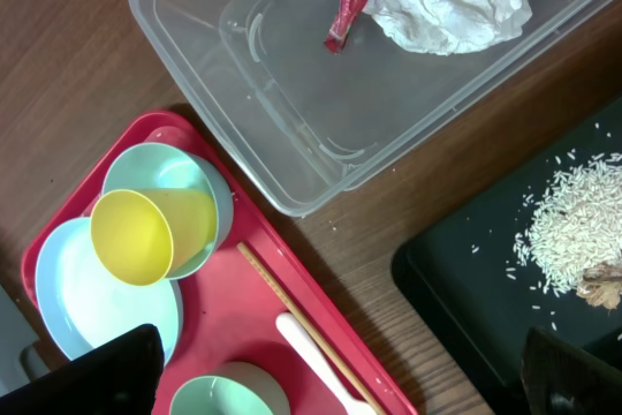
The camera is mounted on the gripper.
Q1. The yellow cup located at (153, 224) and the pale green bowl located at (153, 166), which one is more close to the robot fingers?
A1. The yellow cup is closer.

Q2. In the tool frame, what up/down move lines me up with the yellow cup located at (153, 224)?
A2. The up/down offset of the yellow cup located at (153, 224) from the tool axis, in gripper coordinates, is 2.7 inches down.

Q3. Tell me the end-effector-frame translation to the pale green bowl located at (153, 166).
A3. The gripper should go 6.9 inches left, 1.5 inches down and 10.0 inches forward.

